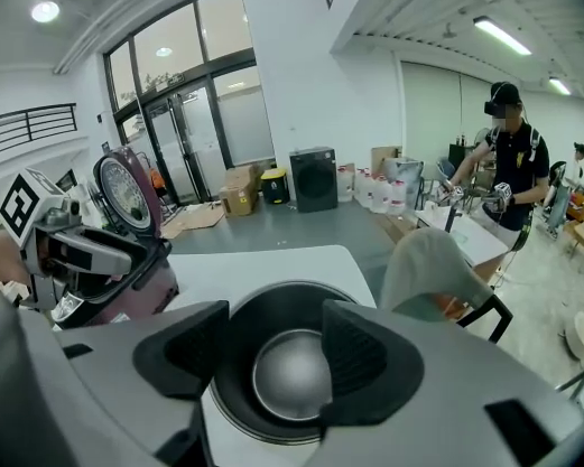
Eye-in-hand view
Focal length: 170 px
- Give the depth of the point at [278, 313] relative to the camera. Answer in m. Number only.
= 0.32
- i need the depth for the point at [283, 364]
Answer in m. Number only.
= 0.30
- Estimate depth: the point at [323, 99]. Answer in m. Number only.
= 2.23
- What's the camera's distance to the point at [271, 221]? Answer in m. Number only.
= 2.42
